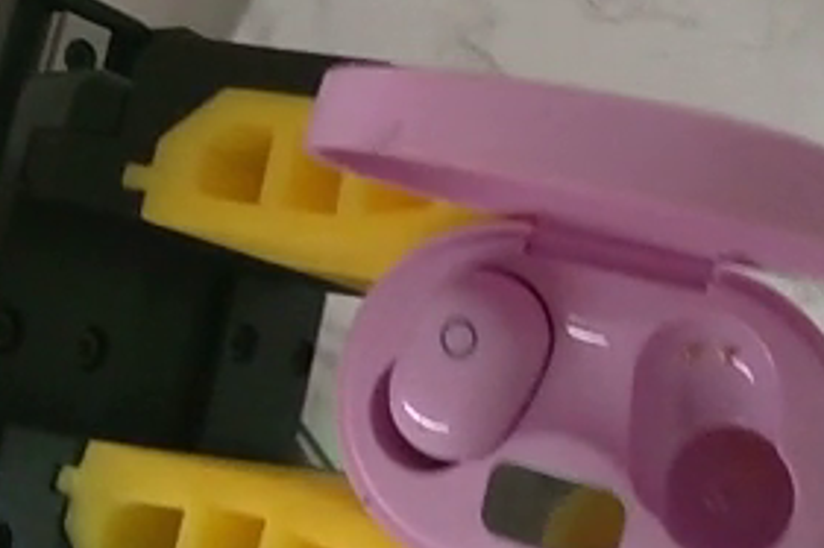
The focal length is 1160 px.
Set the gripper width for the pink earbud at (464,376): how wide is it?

1.4 centimetres

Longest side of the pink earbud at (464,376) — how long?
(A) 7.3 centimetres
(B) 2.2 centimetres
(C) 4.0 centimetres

(B)

